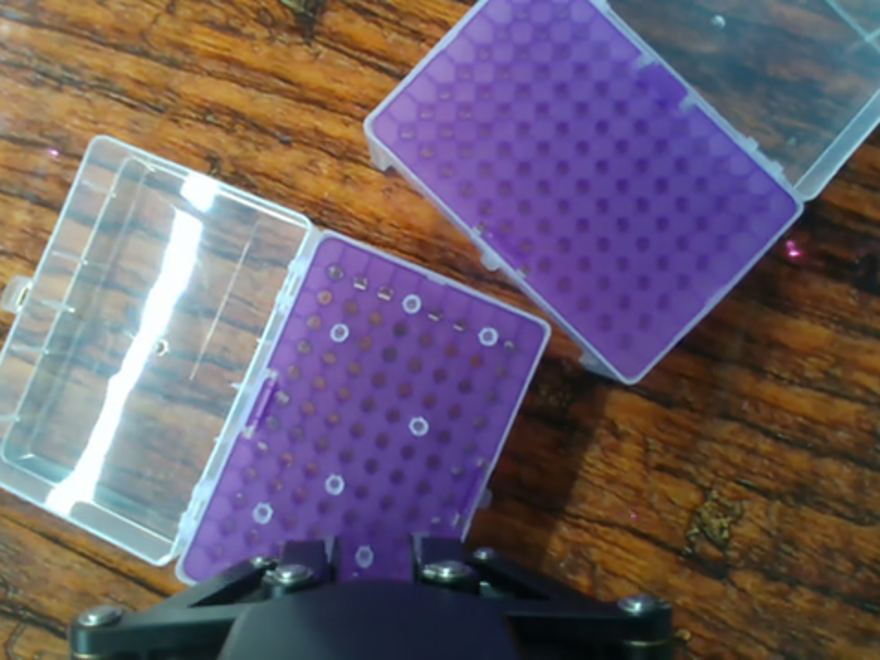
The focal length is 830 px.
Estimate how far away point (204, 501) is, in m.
0.268
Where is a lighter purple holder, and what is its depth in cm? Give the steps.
Position in the image: (620, 200)
Edges: (444, 38), (717, 299)
Size in pixels = sqrt((717 - 444)^2 + (299 - 38)^2) = 378 px
Actual size ≈ 12.2 cm
Distance = focal length * actual size / size in pixels = 830 * 12.2 / 378 = 26.8 cm
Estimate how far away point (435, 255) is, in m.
0.312
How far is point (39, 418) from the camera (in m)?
0.307
